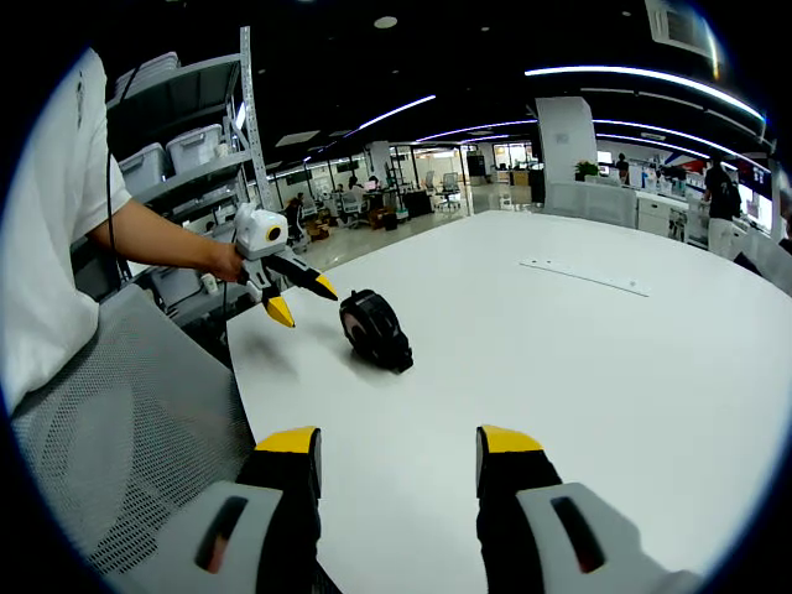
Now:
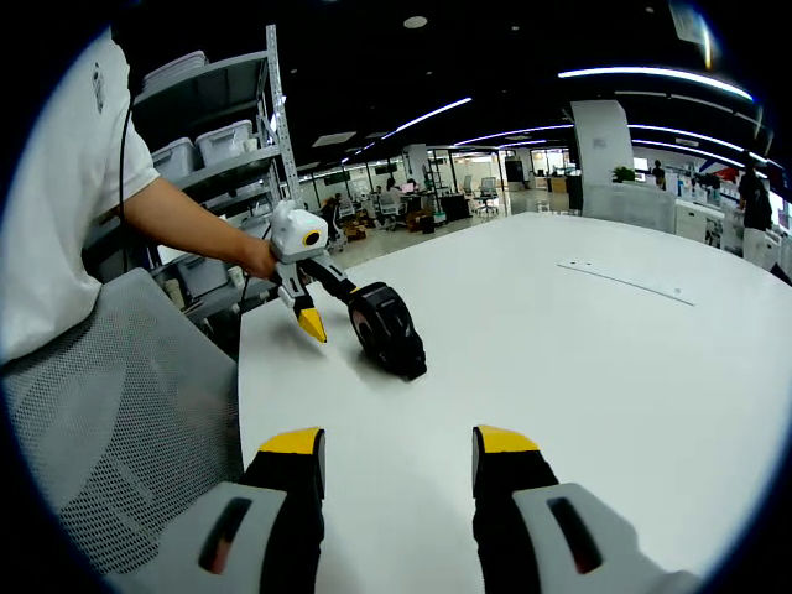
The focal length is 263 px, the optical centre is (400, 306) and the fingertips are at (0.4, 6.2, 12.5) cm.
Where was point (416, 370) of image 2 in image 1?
[405, 364]
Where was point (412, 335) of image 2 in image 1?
[399, 334]
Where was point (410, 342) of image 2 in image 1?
[397, 340]
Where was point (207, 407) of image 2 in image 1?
[211, 416]
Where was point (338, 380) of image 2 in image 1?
[334, 378]
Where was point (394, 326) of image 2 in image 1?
[384, 327]
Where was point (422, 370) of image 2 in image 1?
[409, 364]
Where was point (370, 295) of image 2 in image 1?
[362, 302]
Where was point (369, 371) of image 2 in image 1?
[361, 368]
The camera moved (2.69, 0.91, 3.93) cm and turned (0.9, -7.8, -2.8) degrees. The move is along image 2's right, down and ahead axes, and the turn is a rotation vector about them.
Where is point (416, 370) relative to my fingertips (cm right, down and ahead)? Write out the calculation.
Same point in image 1: (405, 364)
Lens distortion: small
With the camera's turn undone = (405, 364) rotated by (-0.9, 7.8, 2.8) degrees = (438, 370)
Disparity in x = 438 - 416 = 22 px
Pixels from centre = 438 - 400 = 38 px
Depth = (focal length * move right - pixels from centre * move ahead) / disparity = (263 * 2.69 - 38 * 3.93) / 22 = (707.47 - 149.34) / 22 = 558.13 / 22 = 25.4 cm
Right of the camera ≈ 1.6 cm
Down from the camera ≈ 6.4 cm
From the fingertips = (right, down, depth) - fingertips = (1.6, 6.4, 25.4) - (0.4, 6.2, 12.5) = (1.2, 0.2, 12.9) cm
Would the fingertips close on that exact spot? no
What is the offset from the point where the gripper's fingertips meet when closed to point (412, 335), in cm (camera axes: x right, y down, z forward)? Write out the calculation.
Same point in image 1: (399, 334)
Lens distortion: small
With the camera's turn undone = (399, 334) rotated by (-0.9, 7.8, 2.8) degrees = (434, 339)
Disparity in x = 434 - 412 = 22 px
Pixels from centre = 434 - 400 = 34 px
Depth = (focal length * move right - pixels from centre * move ahead) / disparity = (263 * 2.69 - 34 * 3.93) / 22 = (707.47 - 133.62) / 22 = 573.85 / 22 = 26.1 cm
Right of the camera = (x - centre x) * depth / focal length = (412 - 400) * 26.1 / 263 = 1.2 cm
Down from the camera = (y - centre y) * depth / focal length = (335 - 306) * 26.1 / 263 = 2.9 cm
From the fingertips = (right, down, depth) - fingertips = (1.2, 2.9, 26.1) - (0.4, 6.2, 12.5) = (0.8, -3.3, 13.6) cm
Would the fingertips close on that exact spot? no
